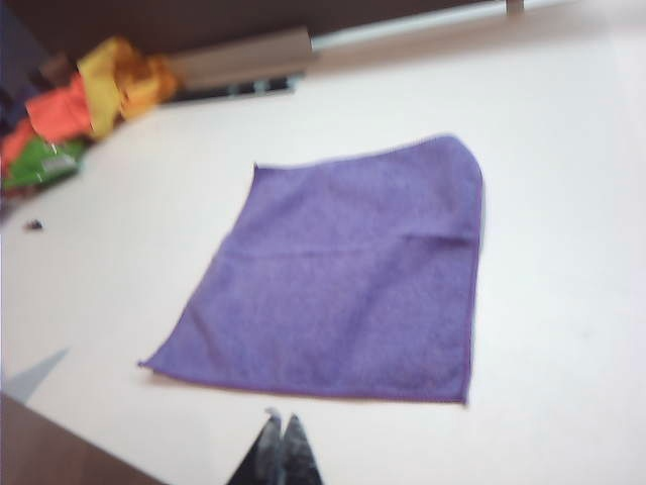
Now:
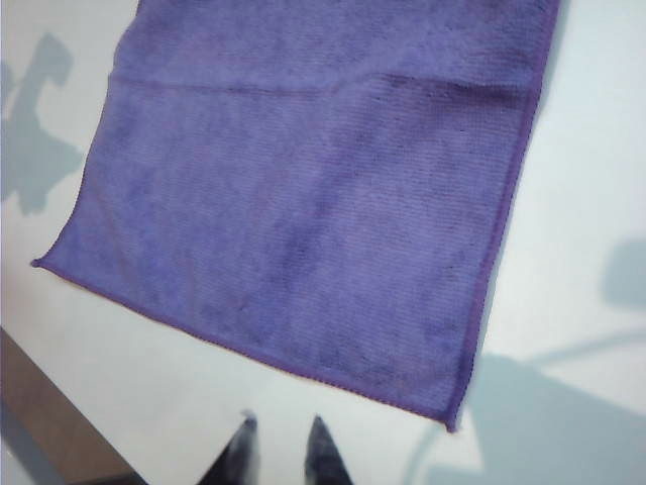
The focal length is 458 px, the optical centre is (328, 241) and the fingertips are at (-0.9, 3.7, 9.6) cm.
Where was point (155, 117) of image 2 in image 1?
[248, 272]
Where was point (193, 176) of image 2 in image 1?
[275, 299]
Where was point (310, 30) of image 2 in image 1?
[353, 226]
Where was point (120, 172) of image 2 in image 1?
[220, 302]
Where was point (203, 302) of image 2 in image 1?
[285, 367]
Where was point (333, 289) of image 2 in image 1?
[379, 344]
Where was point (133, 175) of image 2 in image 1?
[230, 303]
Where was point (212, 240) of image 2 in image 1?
[290, 333]
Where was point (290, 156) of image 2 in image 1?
[345, 282]
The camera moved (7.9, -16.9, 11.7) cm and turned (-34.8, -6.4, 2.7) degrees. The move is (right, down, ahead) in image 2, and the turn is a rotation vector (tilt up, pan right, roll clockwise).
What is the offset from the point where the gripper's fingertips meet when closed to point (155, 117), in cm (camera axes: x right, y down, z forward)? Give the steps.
Match in image 1: (248, 272)
Lens distortion: small
Without the rotation = (248, 272) rotated by (34.8, 6.4, -2.7) degrees = (287, -28)
Parallax in y = -28 − 117 = -145 px
Pixels from centre = -28 − 241 = -269 px
Depth = (focal length × move down − pixels from centre × move ahead) / parallax = (458 × (-16.9) − (-269) × 11.7) / (-145) = (-7740.2 − (-3147.3)) / (-145) = -4592.9 / (-145) = 31.7 cm
Right of the camera = (x − centre x) × depth / focal length = (155 − 328) × 31.7 / 458 = -12.0 cm
Down from the camera = (y − centre y) × depth / focal length = (117 − 241) × 31.7 / 458 = -8.6 cm
From the fingertips = (right, down, depth) − fingertips = (-12.0, -8.6, 31.7) − (-0.9, 3.7, 9.6) = (-11.1, -12.3, 22.1) cm
Would the fingertips close on that exact spot? no
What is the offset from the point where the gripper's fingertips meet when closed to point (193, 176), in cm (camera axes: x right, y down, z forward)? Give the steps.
Match in image 1: (275, 299)
Lens distortion: small
Without the rotation = (275, 299) rotated by (34.8, 6.4, -2.7) degrees = (321, 4)
Parallax in y = 4 − 176 = -172 px
Pixels from centre = 4 − 241 = -237 px
Depth = (focal length × move down − pixels from centre × move ahead) / parallax = (458 × (-16.9) − (-237) × 11.7) / (-172) = (-7740.2 − (-2772.9)) / (-172) = -4967.3 / (-172) = 28.9 cm
Right of the camera = (x − centre x) × depth / focal length = (193 − 328) × 28.9 / 458 = -8.5 cm
Down from the camera = (y − centre y) × depth / focal length = (176 − 241) × 28.9 / 458 = -4.1 cm
From the fingertips = (right, down, depth) − fingertips = (-8.5, -4.1, 28.9) − (-0.9, 3.7, 9.6) = (-7.6, -7.8, 19.3) cm
Would the fingertips close on that exact spot? no
